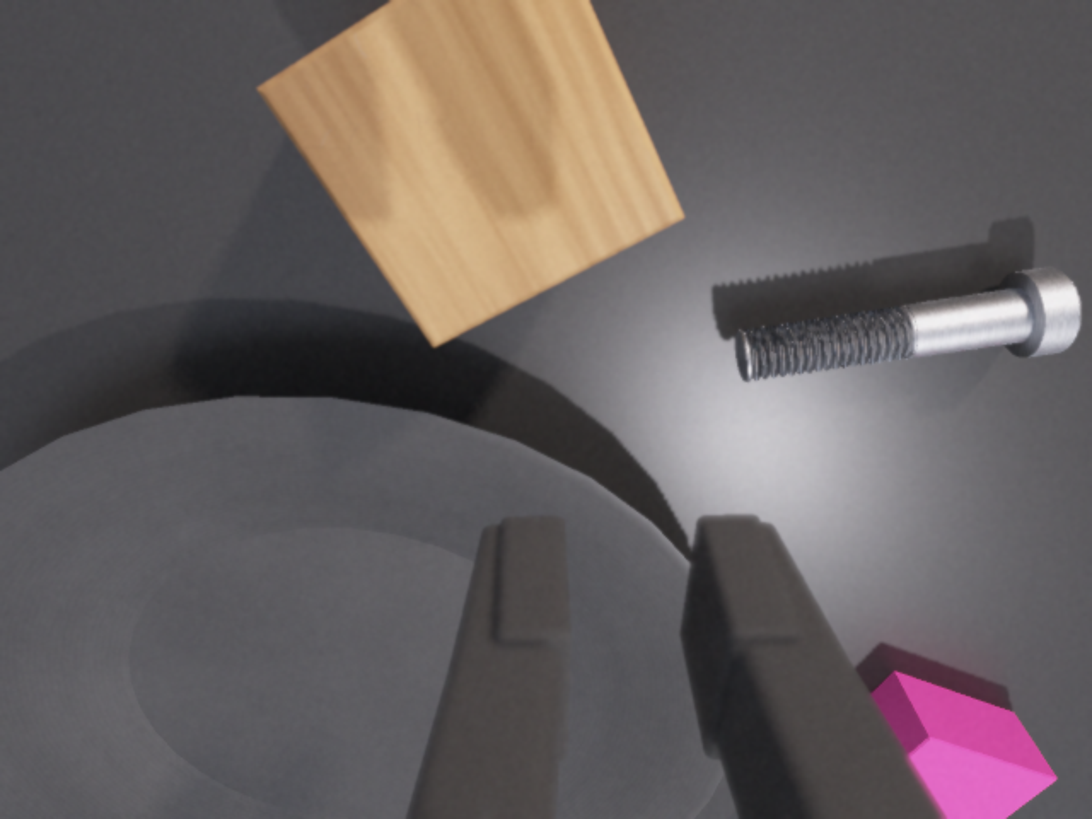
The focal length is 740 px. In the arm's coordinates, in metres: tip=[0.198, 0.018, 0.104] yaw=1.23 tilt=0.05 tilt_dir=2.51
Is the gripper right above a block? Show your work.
Block: pixel (963, 748)
Where the gripper would land: (573, 280)
Gap right in the image ≈ 0.114 m
Gap up in the image ≈ -0.134 m
Image right, in the arm's axes = (cos(yaw), sin(yaw)) = (cos(1.23), sin(1.23)) = (0.334, 0.942)
Image up, in the arm's axes = (-sin(yaw), cos(yaw)) = (-0.942, 0.334)
Move = gap right * image right + gap up * image up = 0.114 * (0.334, 0.942) + (-0.134) * (-0.942, 0.334) = (0.164, 0.063) m
Target = tip + move = (0.198, 0.018) + (0.164, 0.063) = (0.362, 0.081) m
Length of the move = sqrt(0.164^2 + 0.063^2) = 0.176 m
Lined up (within 0.02 m)? 0.176 >= 0.02, so no
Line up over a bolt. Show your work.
Bolt: pixel (922, 330)
Where the gripper would land: (573, 280)
Gap right in the image ≈ 0.072 m
Gap up in the image ≈ -0.006 m
Image right, in the arm's axes = (cos(yaw), sin(yaw)) = (cos(1.23), sin(1.23)) = (0.334, 0.942)
Image up, in the arm's axes = (-sin(yaw), cos(yaw)) = (-0.942, 0.334)
Move = gap right * image right + gap up * image up = 0.072 * (0.334, 0.942) + (-0.006) * (-0.942, 0.334) = (0.030, 0.066) m
Target = tip + move = (0.198, 0.018) + (0.030, 0.066) = (0.228, 0.084) m
Length of the move = sqrt(0.030^2 + 0.066^2) = 0.072 m
Lined up before moving (within 0.02 m)? 0.072 >= 0.02, so no
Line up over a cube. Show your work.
Cube: pixel (476, 149)
Where the gripper would land: (573, 280)
Gap right in the image ≈ -0.017 m
Gap up in the image ≈ 0.036 m
Image right, in the arm's axes = (cos(yaw), sin(yaw)) = (cos(1.23), sin(1.23)) = (0.334, 0.942)
Image up, in the arm's axes = (-sin(yaw), cos(yaw)) = (-0.942, 0.334)
Move = gap right * image right + gap up * image up = -0.017 * (0.334, 0.942) + 0.036 * (-0.942, 0.334) = (-0.040, -0.004) m
Target = tip + move = (0.198, 0.018) + (-0.040, -0.004) = (0.158, 0.014) m
Length of the move = sqrt((-0.040)^2 + (-0.004)^2) = 0.040 m
Lined up before moving (within 0.02 m)? 0.040 >= 0.02, so no
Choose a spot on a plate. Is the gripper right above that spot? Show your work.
Plate: pixel (307, 616)
Where the gripper would land: (573, 280)
Gap right in the image ≈ -0.072 m
Gap up in the image ≈ -0.097 m
Image right, in the arm's axes = (cos(yaw), sin(yaw)) = (cos(1.23), sin(1.23)) = (0.334, 0.942)
Image up, in the arm's axes = (-sin(yaw), cos(yaw)) = (-0.942, 0.334)
Move = gap right * image right + gap up * image up = -0.072 * (0.334, 0.942) + (-0.097) * (-0.942, 0.334) = (0.067, -0.100) m
Target = tip + move = (0.198, 0.018) + (0.067, -0.100) = (0.265, -0.082) m
Length of the move = sqrt(0.067^2 + (-0.100)^2) = 0.120 m
Lined up (within 0.02 m)? 0.120 >= 0.02, so no
